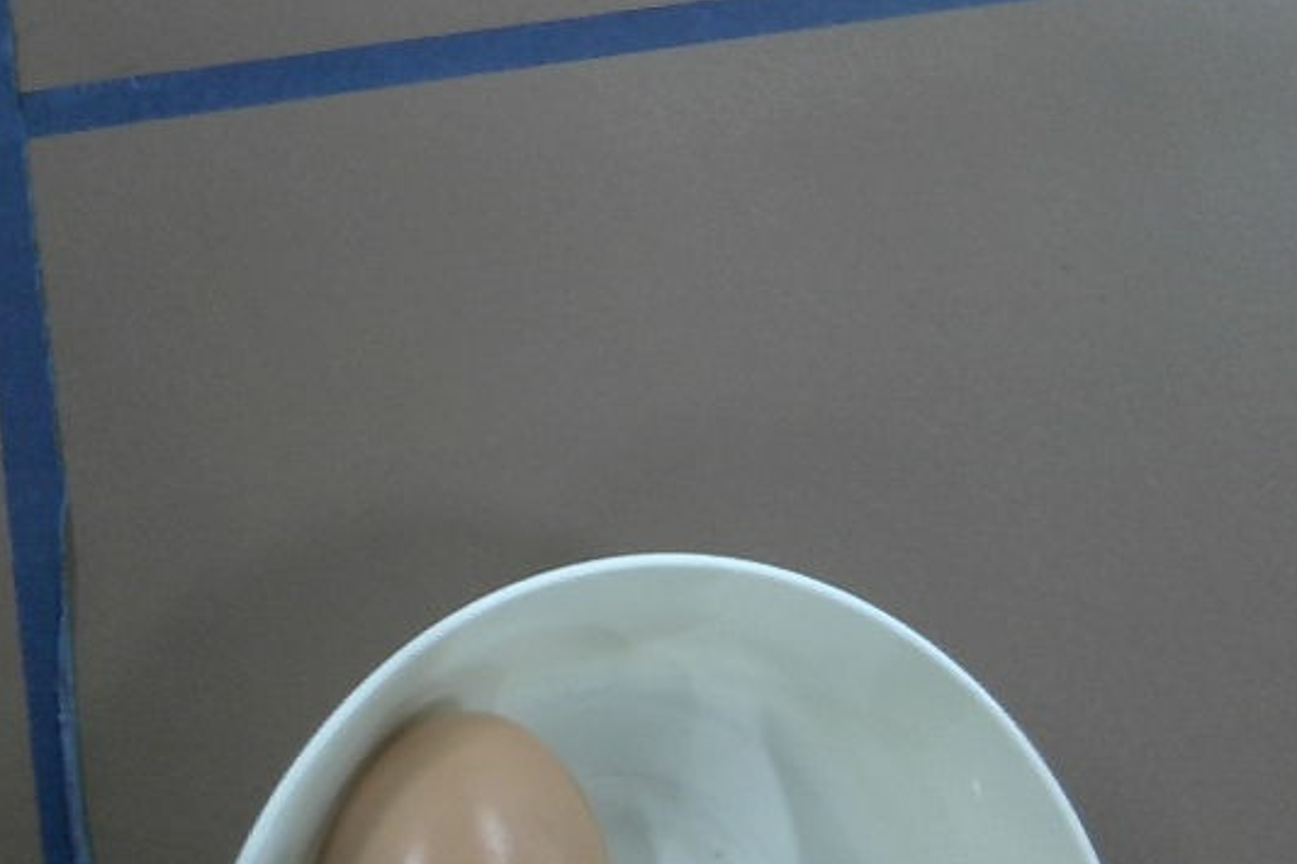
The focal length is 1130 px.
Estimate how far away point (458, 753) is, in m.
0.160
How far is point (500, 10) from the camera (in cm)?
23.6
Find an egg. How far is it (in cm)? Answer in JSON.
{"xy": [468, 833], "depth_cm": 15.3}
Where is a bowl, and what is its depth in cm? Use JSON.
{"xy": [736, 595], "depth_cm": 17.1}
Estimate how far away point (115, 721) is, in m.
0.187
